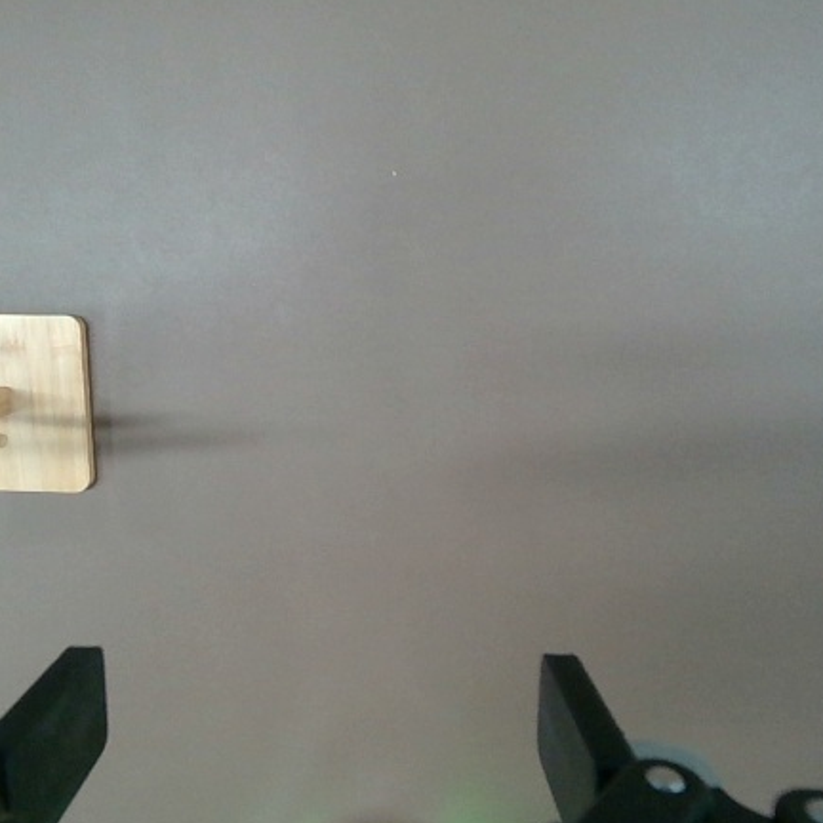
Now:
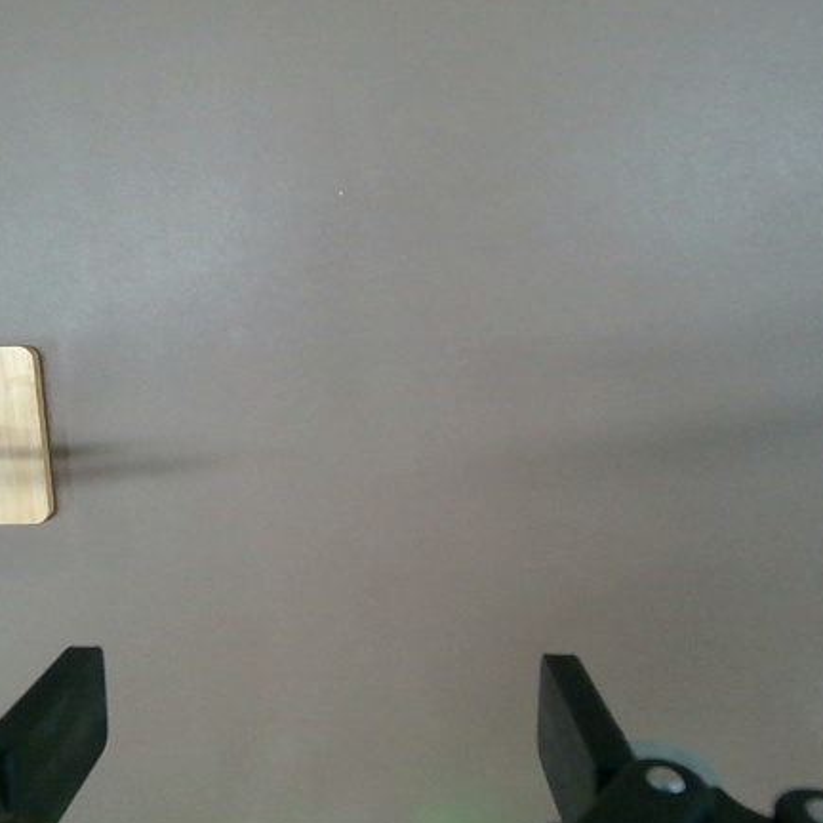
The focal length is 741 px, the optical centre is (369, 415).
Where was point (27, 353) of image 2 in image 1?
[74, 322]
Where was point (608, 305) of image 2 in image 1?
[658, 297]
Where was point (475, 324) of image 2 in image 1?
[522, 311]
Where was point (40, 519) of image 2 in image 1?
[81, 488]
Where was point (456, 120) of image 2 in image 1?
[513, 105]
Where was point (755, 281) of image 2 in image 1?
[808, 278]
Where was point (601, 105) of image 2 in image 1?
[661, 94]
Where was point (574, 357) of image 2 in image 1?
[620, 348]
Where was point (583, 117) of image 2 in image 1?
[643, 105]
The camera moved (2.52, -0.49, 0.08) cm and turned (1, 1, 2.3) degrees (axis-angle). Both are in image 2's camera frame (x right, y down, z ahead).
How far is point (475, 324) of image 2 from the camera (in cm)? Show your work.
Match in image 1: (522, 311)
Lens distortion: small
Without the rotation = (522, 311) rotated by (-1, -1, -2.3) degrees = (504, 319)
Parallax in x = 504 - 475 = 29 px
Pixels from centre = 504 - 369 = 135 px
Depth = (focal length × move right - pixels from centre × move ahead) / parallax = (741 × 2.52 - 135 × 0.08) / 29 = (1867.32 - 10.8) / 29 = 1856.52 / 29 = 64.0 cm
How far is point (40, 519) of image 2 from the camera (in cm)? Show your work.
Match in image 1: (81, 488)
Lens distortion: small
Without the rotation = (81, 488) rotated by (-1, -1, -2.3) degrees = (69, 514)
Parallax in x = 69 - 40 = 29 px
Pixels from centre = 69 - 369 = -300 px
Depth = (focal length × move right - pixels from centre × move ahead) / parallax = (741 × 2.52 - (-300) × 0.08) / 29 = (1867.32 - (-24)) / 29 = 1891.32 / 29 = 65.2 cm
